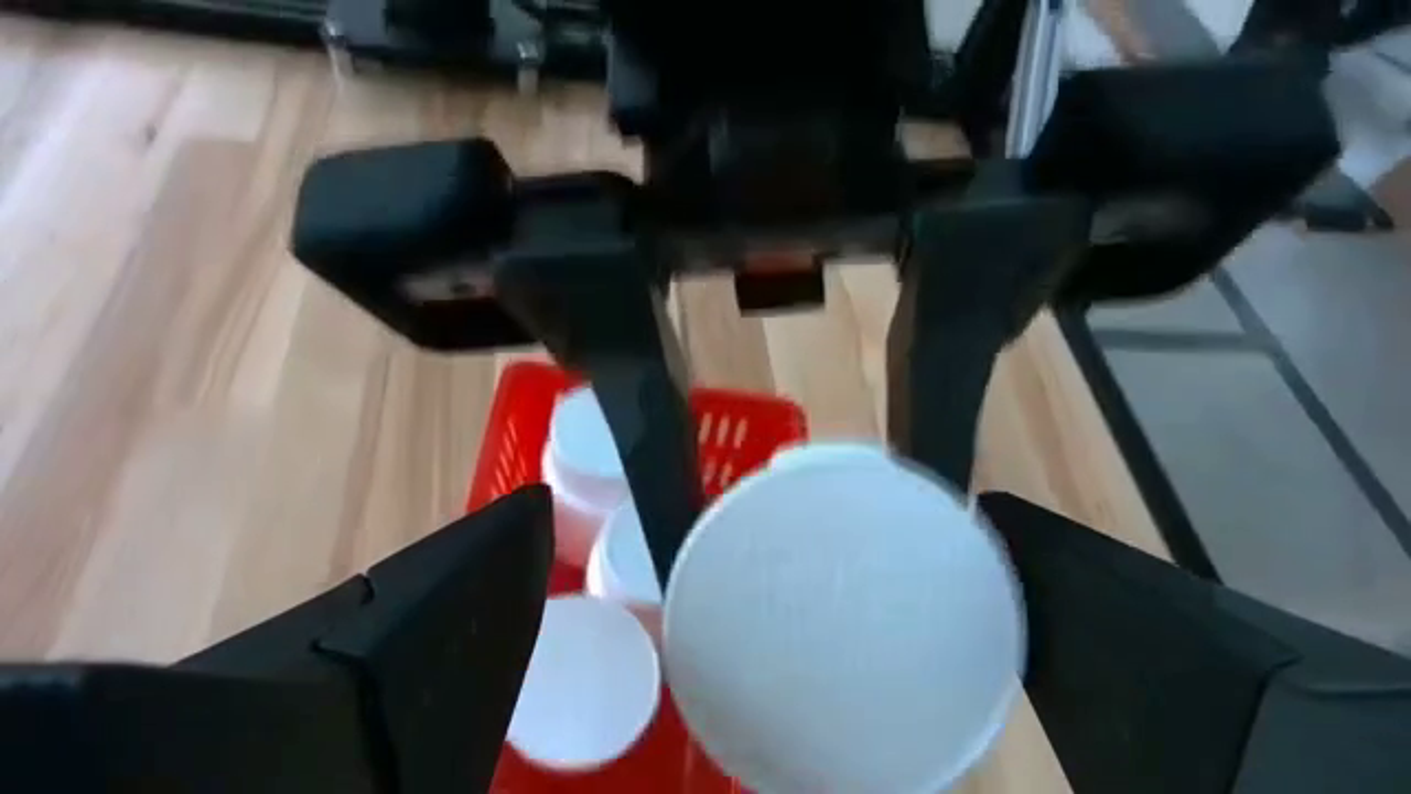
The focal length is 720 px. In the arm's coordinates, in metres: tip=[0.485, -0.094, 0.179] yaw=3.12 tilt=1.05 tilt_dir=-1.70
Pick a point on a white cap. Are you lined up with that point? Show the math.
White cap: at (843, 607)
Where the gripper would land, going straight down: (776, 528)
Gap right in the image: about 0.003 m
Gap up in the image: about -0.018 m
Image right, in the arm's axes = (cos(yaw), sin(yaw)) = (cos(3.12), sin(3.12)) = (-1.000, 0.022)
Image up, in the arm's axes = (-sin(yaw), cos(yaw)) = (-0.022, -1.000)
Move = gap right * image right + gap up * image up = 0.003 * (-1.000, 0.022) + (-0.018) * (-0.022, -1.000) = (-0.003, 0.018) m
Target = tip + move = (0.485, -0.094) + (-0.003, 0.018) = (0.482, -0.076) m
Length of the move = sqrt((-0.003)^2 + 0.018^2) = 0.018 m
Lined up (within 0.02 m)? 0.018 < 0.02, so yes
